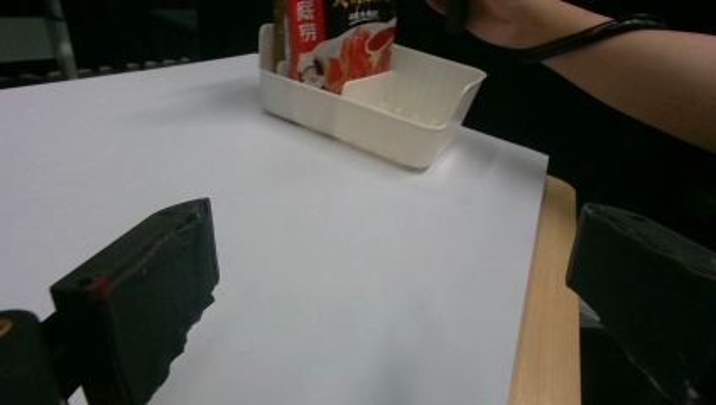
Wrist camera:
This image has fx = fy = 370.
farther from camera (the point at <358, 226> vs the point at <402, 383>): The point at <358, 226>
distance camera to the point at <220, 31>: 137 centimetres
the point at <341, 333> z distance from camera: 20 centimetres
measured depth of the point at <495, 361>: 20 centimetres
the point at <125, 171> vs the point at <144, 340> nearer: The point at <144, 340>
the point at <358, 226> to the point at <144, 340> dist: 22 centimetres
